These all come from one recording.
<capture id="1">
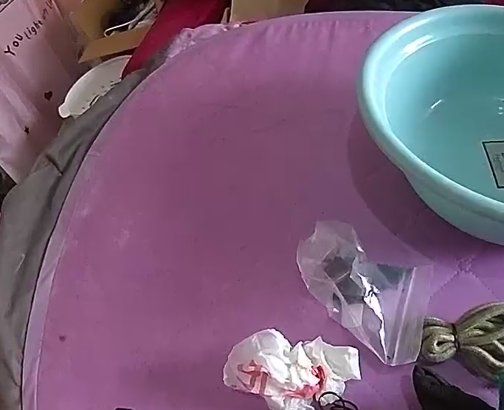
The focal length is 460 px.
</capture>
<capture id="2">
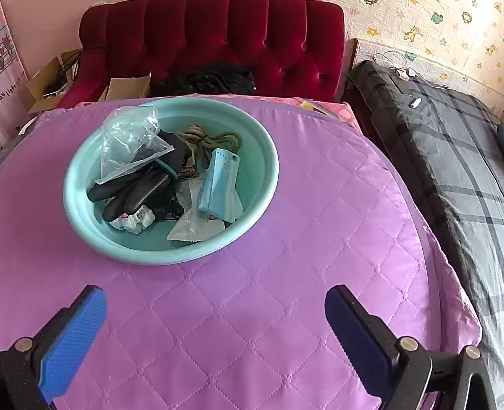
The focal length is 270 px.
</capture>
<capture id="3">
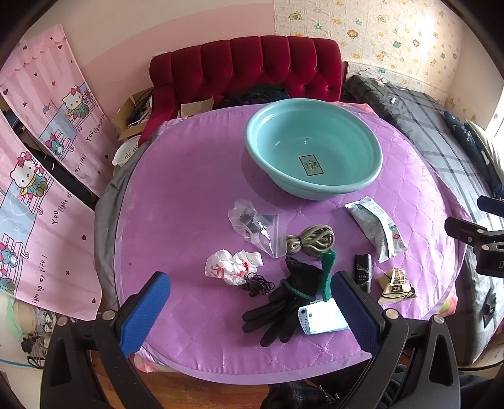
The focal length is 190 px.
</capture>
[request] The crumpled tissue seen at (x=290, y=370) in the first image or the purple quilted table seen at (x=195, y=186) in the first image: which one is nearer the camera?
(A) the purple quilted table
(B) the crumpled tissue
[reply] (B)
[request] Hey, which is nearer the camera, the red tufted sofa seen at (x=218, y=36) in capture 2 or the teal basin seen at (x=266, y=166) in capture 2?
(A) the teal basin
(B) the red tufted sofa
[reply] (A)
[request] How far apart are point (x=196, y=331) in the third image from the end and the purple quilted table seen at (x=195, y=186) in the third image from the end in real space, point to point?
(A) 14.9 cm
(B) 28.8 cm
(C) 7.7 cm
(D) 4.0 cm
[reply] (A)
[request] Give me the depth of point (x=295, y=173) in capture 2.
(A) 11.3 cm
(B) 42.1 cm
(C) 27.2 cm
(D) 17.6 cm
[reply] (B)
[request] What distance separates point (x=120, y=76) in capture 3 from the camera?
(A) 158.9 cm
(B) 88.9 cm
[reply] (B)
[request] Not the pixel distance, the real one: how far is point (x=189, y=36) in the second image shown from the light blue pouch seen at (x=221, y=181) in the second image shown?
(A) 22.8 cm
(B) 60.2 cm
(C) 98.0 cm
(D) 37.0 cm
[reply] (C)
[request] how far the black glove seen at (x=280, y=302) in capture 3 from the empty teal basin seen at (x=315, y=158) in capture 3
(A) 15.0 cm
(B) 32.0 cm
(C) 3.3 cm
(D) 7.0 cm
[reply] (B)
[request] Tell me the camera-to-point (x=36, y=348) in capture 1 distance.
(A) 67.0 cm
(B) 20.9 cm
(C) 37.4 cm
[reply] (C)
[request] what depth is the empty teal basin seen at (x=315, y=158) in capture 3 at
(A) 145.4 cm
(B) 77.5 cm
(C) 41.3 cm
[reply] (C)
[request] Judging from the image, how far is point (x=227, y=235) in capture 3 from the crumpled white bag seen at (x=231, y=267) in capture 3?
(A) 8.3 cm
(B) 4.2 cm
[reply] (A)
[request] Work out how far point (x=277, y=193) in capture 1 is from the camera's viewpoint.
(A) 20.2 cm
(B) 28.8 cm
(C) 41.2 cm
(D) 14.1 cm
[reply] (C)
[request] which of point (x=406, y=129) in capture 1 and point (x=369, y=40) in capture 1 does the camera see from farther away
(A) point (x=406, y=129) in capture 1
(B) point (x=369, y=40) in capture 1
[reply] (B)
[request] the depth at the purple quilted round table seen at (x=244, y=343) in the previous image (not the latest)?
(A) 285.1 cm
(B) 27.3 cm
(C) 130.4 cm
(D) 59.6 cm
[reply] (B)
